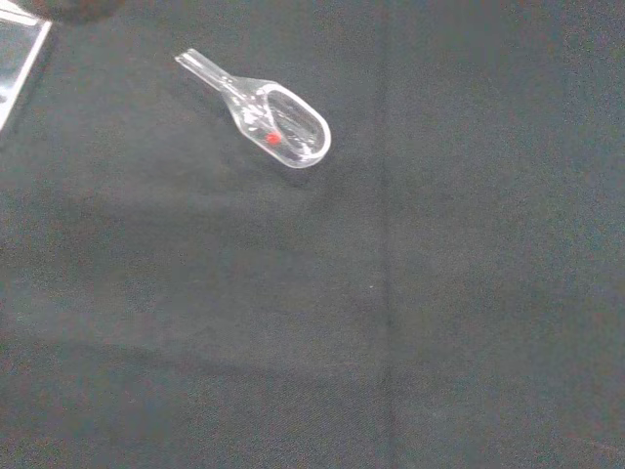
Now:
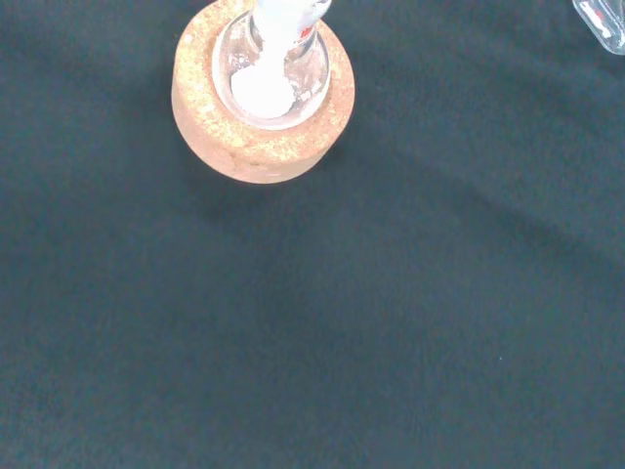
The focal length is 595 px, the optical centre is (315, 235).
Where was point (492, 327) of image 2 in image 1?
out of view
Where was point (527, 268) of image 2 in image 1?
[227, 427]
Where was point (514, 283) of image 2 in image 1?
[211, 452]
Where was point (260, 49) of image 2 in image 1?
out of view
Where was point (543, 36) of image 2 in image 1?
[211, 172]
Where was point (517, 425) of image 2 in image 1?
out of view
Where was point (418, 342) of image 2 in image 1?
out of view
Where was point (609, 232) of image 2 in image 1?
[324, 351]
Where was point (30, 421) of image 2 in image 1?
out of view
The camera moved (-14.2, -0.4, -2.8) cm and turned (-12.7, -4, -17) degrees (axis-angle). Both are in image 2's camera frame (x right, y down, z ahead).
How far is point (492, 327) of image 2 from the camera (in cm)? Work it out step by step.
Match in image 1: out of view, so can't triangulate
Depth ≈ 29.2 cm
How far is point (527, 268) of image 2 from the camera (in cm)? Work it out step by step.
Match in image 1: (227, 427)
Lens distortion: small
Without the rotation = (227, 427) rotated by (12.7, 4, 17) degrees = (241, 264)
Disparity in x = 241 - 527 = -286 px
Pixels from centre = 241 - 315 = -74 px
Depth = (focal length · move right - pixels from centre · move ahead) / disparity = (595 · (-14.2) - (-74) · (-2.8)) / (-286) = (-8449 - 207.2) / (-286) = -8656.2 / (-286) = 30.3 cm
